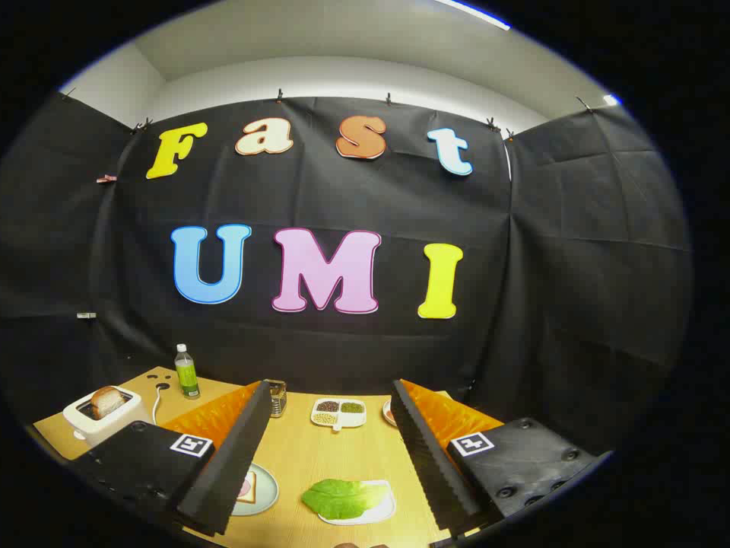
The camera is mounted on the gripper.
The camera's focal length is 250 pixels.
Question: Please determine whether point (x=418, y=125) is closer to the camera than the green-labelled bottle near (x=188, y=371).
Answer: nope

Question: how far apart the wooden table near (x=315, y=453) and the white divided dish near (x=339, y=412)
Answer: approximately 190 mm

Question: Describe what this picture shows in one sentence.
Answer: A fisheye view shows two black and orange gripper fingers over a wooden table set with food, a toaster and a bottle, in front of a black curtain with colourful letters spelling "Fast UMI".

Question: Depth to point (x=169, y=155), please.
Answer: approximately 722 mm

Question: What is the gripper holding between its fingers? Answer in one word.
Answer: Nothing

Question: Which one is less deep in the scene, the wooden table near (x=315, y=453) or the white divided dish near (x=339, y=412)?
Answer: the wooden table

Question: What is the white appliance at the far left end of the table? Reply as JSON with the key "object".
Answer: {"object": "toaster"}

